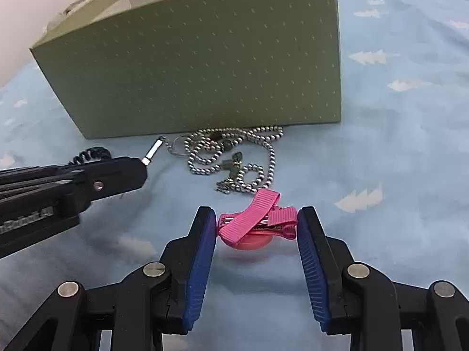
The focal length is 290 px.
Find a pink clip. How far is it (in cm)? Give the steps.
Location: (259, 220)
Edges: (252, 201), (263, 246)
Apparent size = sqrt((263 - 252)^2 + (246 - 201)^2) = 46 px
True size: about 2.1 cm
Distance = focal length * true size / apparent size = 290 * 2.1 / 46 = 13.2 cm
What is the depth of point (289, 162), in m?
0.18
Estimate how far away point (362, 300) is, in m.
0.07
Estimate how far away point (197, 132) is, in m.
0.22
